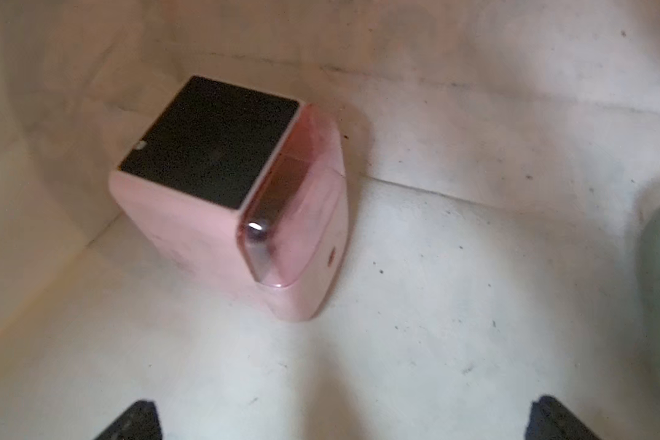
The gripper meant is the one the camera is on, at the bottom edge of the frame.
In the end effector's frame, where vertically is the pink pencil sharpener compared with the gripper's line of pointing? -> 1.0 in up.
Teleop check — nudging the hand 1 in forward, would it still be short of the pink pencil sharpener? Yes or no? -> Yes.
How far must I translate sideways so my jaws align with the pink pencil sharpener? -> 1.6 in left.
